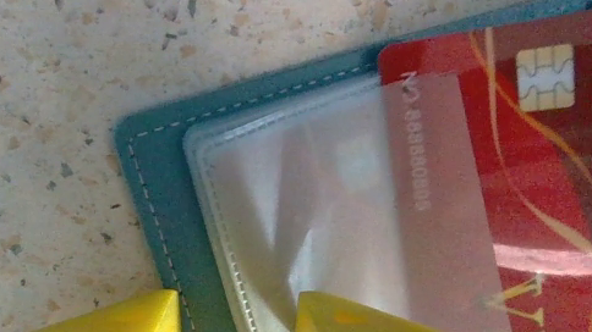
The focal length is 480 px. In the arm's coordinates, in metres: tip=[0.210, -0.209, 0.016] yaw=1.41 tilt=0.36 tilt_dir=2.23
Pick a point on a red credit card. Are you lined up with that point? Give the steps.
Red credit card: pixel (540, 81)
Going straight down, the gripper lands at: (234, 309)
Offset right in the image: about 0.050 m
Offset up in the image: about 0.046 m
Image right, in the arm's axes = (cos(yaw), sin(yaw)) = (cos(1.41), sin(1.41)) = (0.160, 0.987)
Image up, in the arm's axes = (-sin(yaw), cos(yaw)) = (-0.987, 0.160)
Move = offset right * image right + offset up * image up = 0.050 * (0.160, 0.987) + 0.046 * (-0.987, 0.160) = (-0.037, 0.057) m
Goal = tip + move = (0.210, -0.209) + (-0.037, 0.057) = (0.173, -0.152) m
Distance to move = sqrt((-0.037)^2 + 0.057^2) = 0.068 m
Lined up (within 0.02 m)? 0.068 >= 0.02, so no
